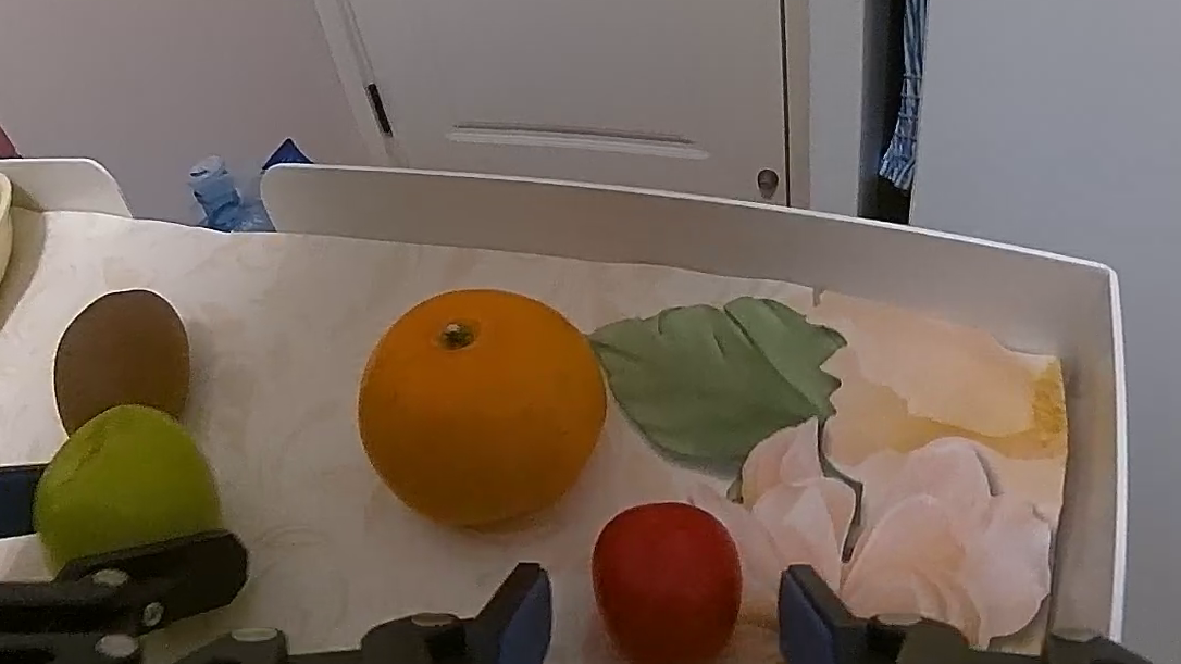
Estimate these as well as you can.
In actual dimensions, is the small red fruit at (669, 584) or the big orange at (482, 392) shorter in length?

small red fruit

On screen, must the small red fruit at (669, 584) move down or up to reach the brown fruit at (125, 348)?

up

In the wrist camera image, does the small red fruit at (669, 584) need to be moved right or left to be at the big orange at (482, 392)?

left

If the big orange at (482, 392) were picked up and set down at the brown fruit at (125, 348), which way would it have moved across the image: left or right?

left

To put the big orange at (482, 392) at the small red fruit at (669, 584), which way in the frame must it move? Answer with up or down.

down

